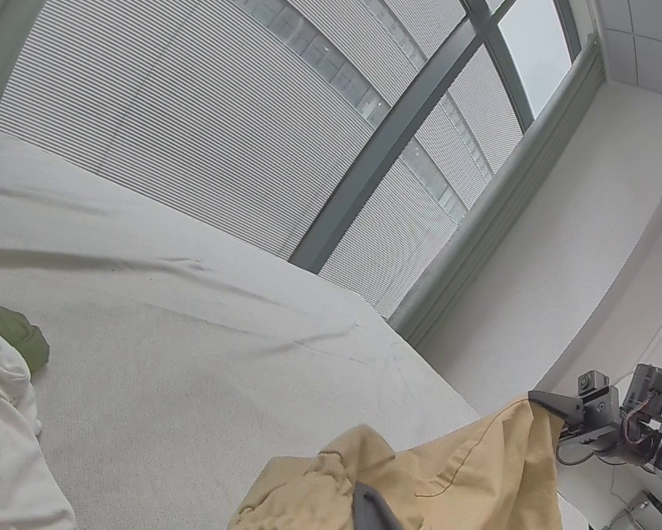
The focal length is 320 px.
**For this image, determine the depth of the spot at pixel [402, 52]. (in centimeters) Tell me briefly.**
The spot at pixel [402, 52] lies at roughly 133.0 centimeters from the camera.

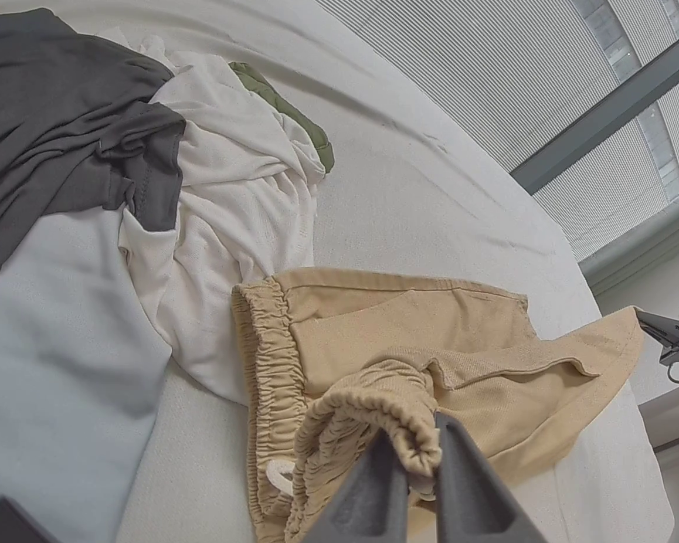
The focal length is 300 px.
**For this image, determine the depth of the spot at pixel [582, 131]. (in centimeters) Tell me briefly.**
The spot at pixel [582, 131] lies at roughly 97.6 centimeters from the camera.

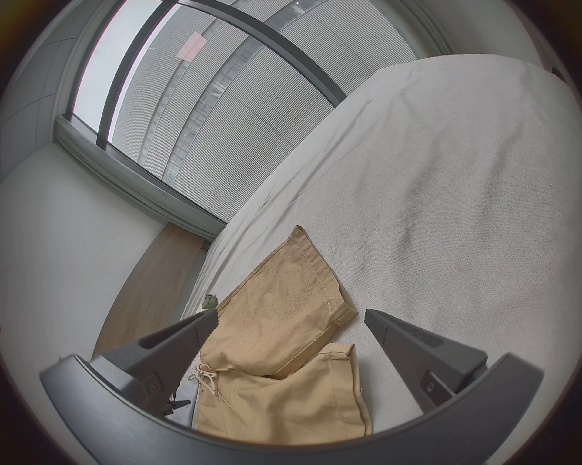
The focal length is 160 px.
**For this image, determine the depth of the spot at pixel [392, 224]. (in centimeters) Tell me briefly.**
The spot at pixel [392, 224] lies at roughly 17.8 centimeters from the camera.

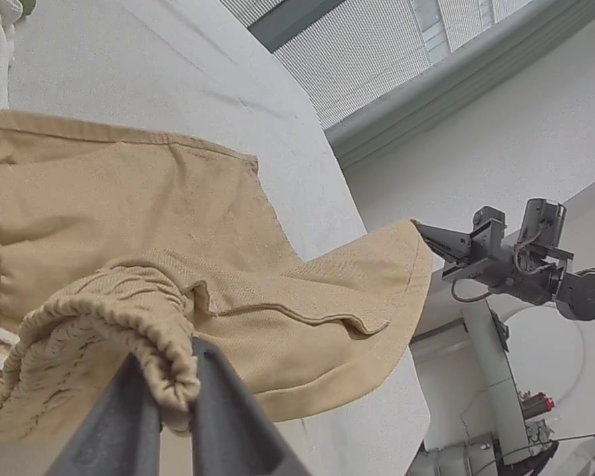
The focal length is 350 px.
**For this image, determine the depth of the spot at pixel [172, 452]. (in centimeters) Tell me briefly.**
The spot at pixel [172, 452] lies at roughly 22.9 centimeters from the camera.

